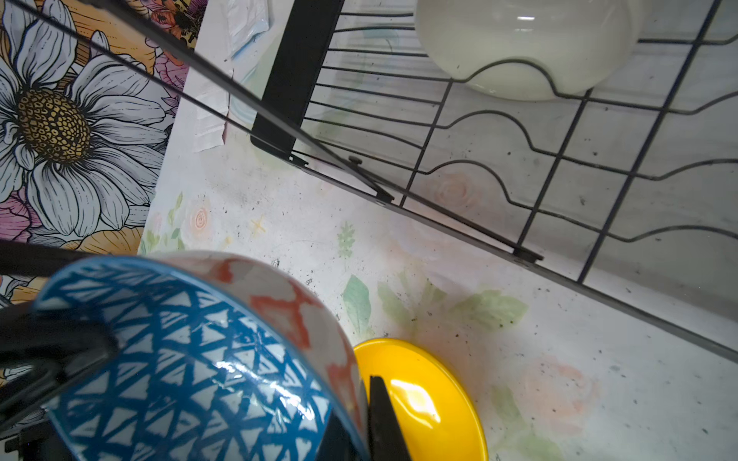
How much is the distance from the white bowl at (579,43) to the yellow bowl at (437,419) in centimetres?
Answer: about 23.7cm
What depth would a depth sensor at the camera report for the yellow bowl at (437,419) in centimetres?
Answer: about 18.2cm
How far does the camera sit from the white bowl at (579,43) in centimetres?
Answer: about 14.8cm
